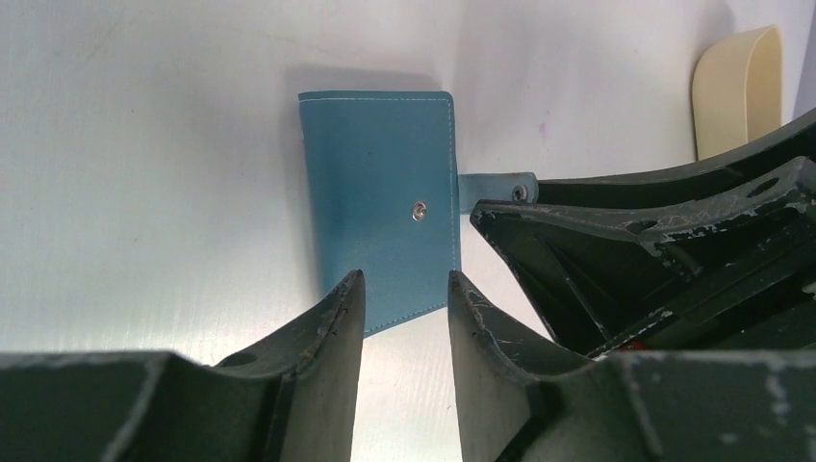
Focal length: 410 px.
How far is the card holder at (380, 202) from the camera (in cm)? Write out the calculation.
Real size ≈ 9.9 cm
Opposite edges: (311, 217), (537, 191)
Size in pixels = √((537 − 311)² + (217 − 191)²) = 227 px
Distance = focal length × real size / size in pixels = 410 × 9.9 / 227 = 17.9 cm
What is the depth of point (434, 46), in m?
0.20
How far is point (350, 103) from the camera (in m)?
0.17
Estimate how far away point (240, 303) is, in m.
0.16
